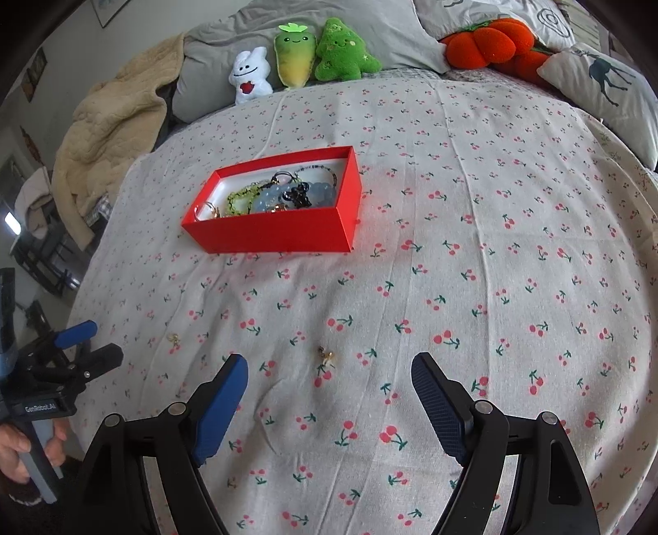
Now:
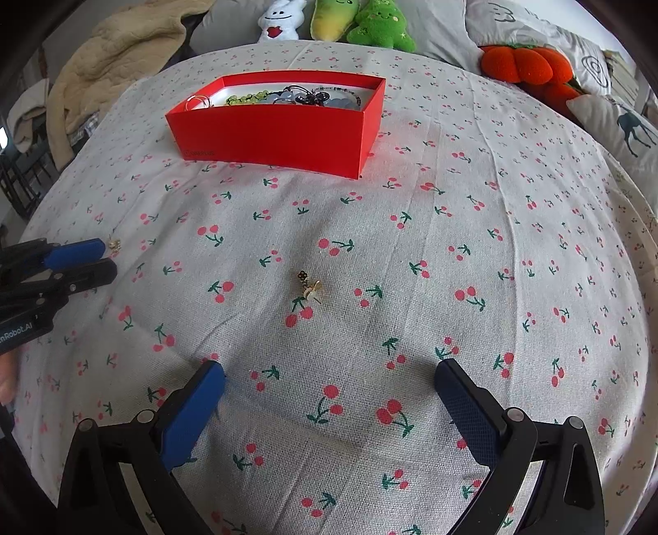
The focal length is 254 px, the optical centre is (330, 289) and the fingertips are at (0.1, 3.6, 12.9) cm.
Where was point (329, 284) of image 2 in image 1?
[339, 353]
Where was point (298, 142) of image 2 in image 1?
[296, 236]
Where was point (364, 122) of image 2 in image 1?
[340, 214]
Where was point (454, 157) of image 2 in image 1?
[431, 199]
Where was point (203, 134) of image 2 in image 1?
[218, 237]
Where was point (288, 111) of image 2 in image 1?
[281, 217]
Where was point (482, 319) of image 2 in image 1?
[457, 354]
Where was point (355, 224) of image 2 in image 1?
[351, 301]
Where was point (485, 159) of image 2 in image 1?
[460, 190]
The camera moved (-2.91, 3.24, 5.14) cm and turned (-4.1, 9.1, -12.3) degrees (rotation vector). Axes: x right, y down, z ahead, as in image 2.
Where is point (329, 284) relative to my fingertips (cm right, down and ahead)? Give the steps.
In image 1: (339, 353)
Lens distortion: small
Corrected for the turn = (339, 353) rotated by (4.1, -9.1, 12.3) degrees = (287, 331)
Shift in y = 331 - 284 = 47 px
Pixels from centre = 331 - 289 = 42 px
Depth = (focal length × move down - pixels from centre × move ahead) / shift = (254 × 3.24 - 42 × 5.14) / 47 = (822.96 - 215.88) / 47 = 607.08 / 47 = 12.9 cm
Right of the camera = (x - centre x) × depth / focal length = (329 - 330) × 12.9 / 254 = -0.1 cm
Down from the camera = (y - centre y) × depth / focal length = (284 - 289) × 12.9 / 254 = -0.3 cm
From the fingertips = (right, down, depth) - fingertips = (-0.1, -0.3, 12.9) - (0.1, 3.6, 12.9) = (-0.2, -3.9, 0.0) cm
Would the fingertips close on that exact spot? no
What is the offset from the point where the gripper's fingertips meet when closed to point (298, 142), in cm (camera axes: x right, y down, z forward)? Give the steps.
In image 1: (296, 236)
Lens distortion: too large to triangulate
Depth by eye ≈ 15.7 cm
Right of the camera ≈ -2.2 cm
Down from the camera ≈ -10.4 cm
From the fingertips = (right, down, depth) - fingertips = (-2.2, -10.4, 15.7) - (0.1, 3.6, 12.9) = (-2.3, -14.0, 2.8) cm
Would the fingertips close on that exact spot? no
